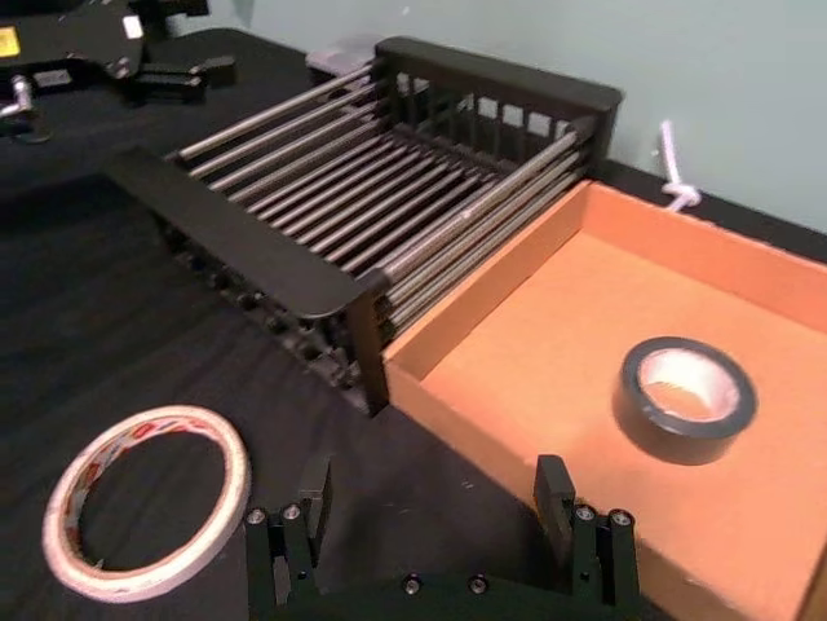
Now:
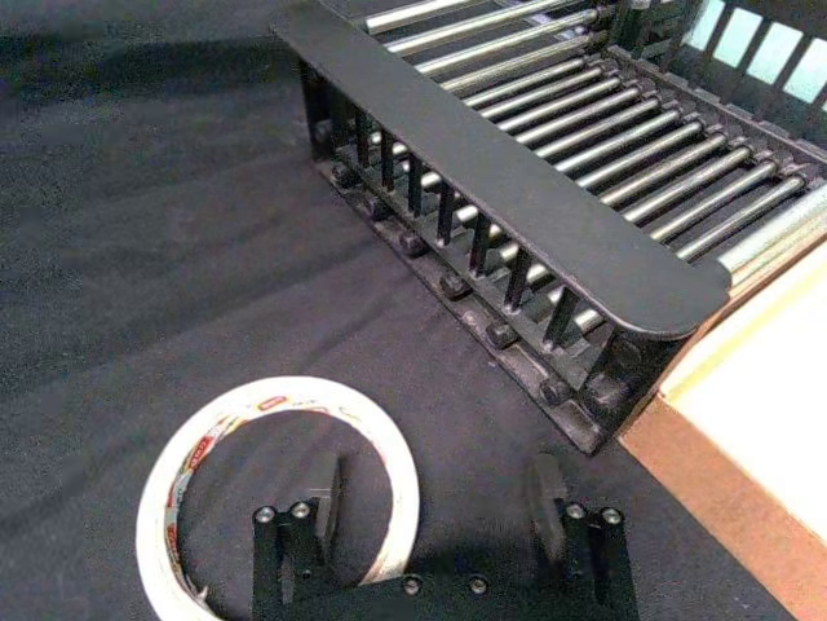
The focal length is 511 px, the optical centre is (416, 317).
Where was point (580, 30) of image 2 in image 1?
[372, 116]
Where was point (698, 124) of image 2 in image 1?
[459, 170]
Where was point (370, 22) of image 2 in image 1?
[184, 152]
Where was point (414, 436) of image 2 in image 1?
[249, 431]
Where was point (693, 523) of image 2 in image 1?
[440, 443]
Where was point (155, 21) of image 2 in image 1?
[37, 165]
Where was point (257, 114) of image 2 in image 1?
[127, 226]
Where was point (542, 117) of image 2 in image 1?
[347, 187]
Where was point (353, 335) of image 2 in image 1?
[205, 373]
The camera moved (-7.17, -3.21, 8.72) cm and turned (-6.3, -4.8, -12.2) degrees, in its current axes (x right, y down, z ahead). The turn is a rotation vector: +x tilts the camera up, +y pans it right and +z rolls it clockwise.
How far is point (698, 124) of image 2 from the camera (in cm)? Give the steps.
Same point in image 1: (459, 170)
Lens distortion: small
Corrected for the turn = (459, 170) rotated by (6.3, 4.8, 12.2) degrees = (543, 123)
Disparity in x = 543 - 698 = -155 px
Pixels from centre = 543 - 416 = 127 px
Depth = (focal length × move right - pixels from centre × move ahead) / disparity = (511 × (-7.17) - 127 × 8.72) / (-155) = (-3663.87 - 1107.44) / (-155) = -4771.31 / (-155) = 30.8 cm
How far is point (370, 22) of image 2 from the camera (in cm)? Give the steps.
Same point in image 1: (184, 152)
Lens distortion: small
Corrected for the turn = (184, 152) rotated by (6.3, 4.8, 12.2) degrees = (270, 52)
Disparity in x = 270 - 370 = -100 px
Pixels from centre = 270 - 416 = -146 px
Depth = (focal length × move right - pixels from centre × move ahead) / disparity = (511 × (-7.17) - (-146) × 8.72) / (-100) = (-3663.87 - (-1273.12)) / (-100) = -2390.75 / (-100) = 23.9 cm
